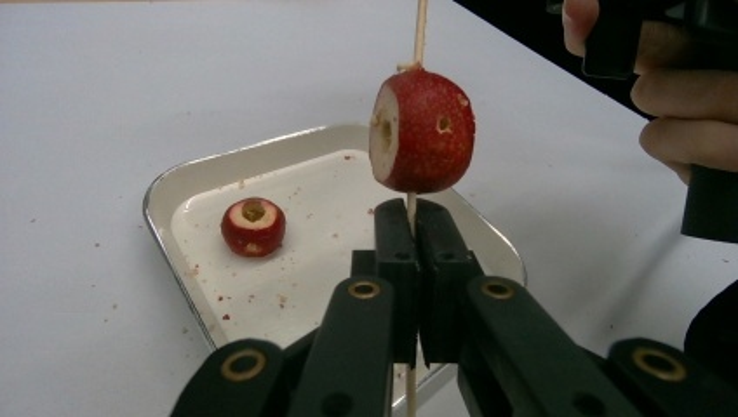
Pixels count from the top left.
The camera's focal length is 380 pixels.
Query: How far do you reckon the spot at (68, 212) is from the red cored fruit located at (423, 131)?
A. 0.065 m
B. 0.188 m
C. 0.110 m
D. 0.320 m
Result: B.
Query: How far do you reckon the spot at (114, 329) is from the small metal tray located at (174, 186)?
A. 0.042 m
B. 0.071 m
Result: B.
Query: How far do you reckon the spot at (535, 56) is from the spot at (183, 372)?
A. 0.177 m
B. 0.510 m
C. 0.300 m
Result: B.
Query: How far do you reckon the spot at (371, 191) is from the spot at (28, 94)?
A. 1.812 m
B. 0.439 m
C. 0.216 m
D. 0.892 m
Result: C.
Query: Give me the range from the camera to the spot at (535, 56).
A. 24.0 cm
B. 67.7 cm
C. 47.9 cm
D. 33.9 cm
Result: C.
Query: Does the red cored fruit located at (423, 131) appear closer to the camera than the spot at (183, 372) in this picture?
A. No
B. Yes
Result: B.
